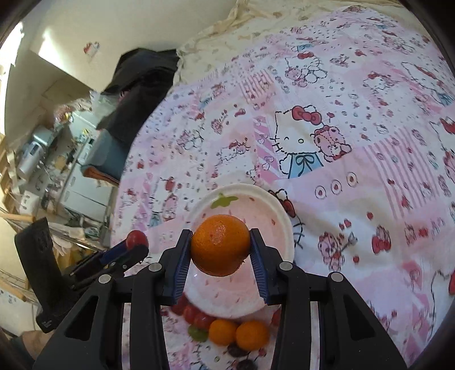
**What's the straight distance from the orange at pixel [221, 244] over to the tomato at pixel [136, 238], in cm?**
13.9cm

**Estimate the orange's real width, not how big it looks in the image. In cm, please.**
3.6cm

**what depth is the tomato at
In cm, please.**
19.0cm

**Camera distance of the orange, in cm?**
9.9cm

